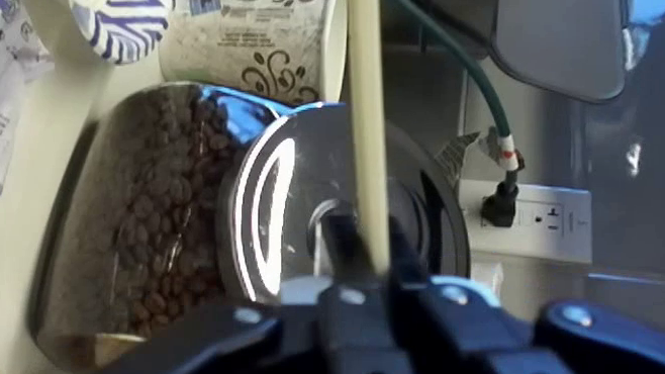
Hey, which is nearer the camera, the tilted bean jar seen at (146, 224) or pixel (236, 22)? Answer in a sentence.
That's the tilted bean jar seen at (146, 224).
need distance the paper cup seen at (256, 41) to the pale spoon handle seen at (366, 41)
Answer in centimetres. Answer in a sentence.
My estimate is 32.8 cm.
Could you estimate how far the paper cup seen at (256, 41) is from the camera (centimetres)? Tell me briefly.
Close to 46.5 cm.
Please estimate how far pixel (166, 127) lies from the tilted bean jar seen at (146, 224). Answer in centimetres. Answer in a sentence.
They're about 4.9 cm apart.
Give the depth of pixel (594, 59) relative to the camera. Answer in centimetres. Tell me briefly.
Around 61.3 cm.
Report the depth difference of pixel (561, 10) with respect to pixel (23, 123). Answer in centimetres. Answer in a sentence.
The gap is 31.1 cm.
The pale spoon handle seen at (366, 41) — depth (centimetres)? Tell me briefly.
Roughly 14.7 cm.
